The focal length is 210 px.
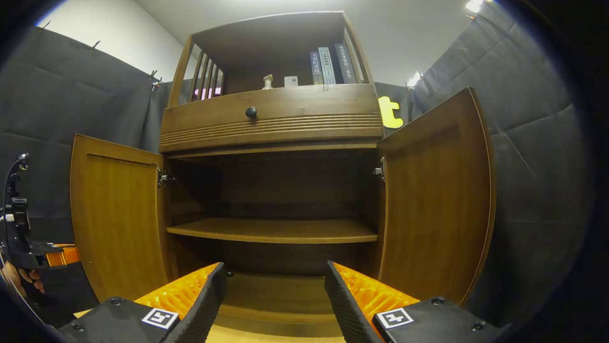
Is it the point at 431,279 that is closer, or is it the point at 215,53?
the point at 431,279

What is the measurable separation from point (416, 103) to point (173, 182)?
5.043 ft

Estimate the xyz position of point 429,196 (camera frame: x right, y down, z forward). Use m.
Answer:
(0.173, 0.037, 0.245)

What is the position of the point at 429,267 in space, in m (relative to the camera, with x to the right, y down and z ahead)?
(0.177, 0.143, 0.215)

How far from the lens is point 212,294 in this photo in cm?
9.7

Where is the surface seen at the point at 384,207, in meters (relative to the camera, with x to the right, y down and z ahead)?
(0.168, 0.082, 0.403)

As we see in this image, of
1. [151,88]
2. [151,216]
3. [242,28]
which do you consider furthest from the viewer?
[151,88]

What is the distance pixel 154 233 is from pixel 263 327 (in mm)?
437

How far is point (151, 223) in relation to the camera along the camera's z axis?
405 millimetres

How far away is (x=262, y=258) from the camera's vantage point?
78.8cm

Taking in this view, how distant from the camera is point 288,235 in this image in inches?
17.51

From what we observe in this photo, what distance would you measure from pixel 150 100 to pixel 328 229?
1.38 meters

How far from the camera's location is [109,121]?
2.328 feet

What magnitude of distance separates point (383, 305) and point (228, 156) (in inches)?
19.47

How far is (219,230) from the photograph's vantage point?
461mm

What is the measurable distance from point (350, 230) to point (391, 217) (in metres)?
0.14

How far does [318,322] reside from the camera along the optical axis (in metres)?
0.41

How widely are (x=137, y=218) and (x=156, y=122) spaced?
940 millimetres

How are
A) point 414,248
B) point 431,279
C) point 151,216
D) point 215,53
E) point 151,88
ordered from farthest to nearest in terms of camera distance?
point 151,88 > point 215,53 > point 151,216 > point 414,248 > point 431,279

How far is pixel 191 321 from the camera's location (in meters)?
0.06

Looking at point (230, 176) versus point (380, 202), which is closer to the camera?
point (380, 202)

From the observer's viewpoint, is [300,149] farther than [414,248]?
Yes

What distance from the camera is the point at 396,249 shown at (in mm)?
332
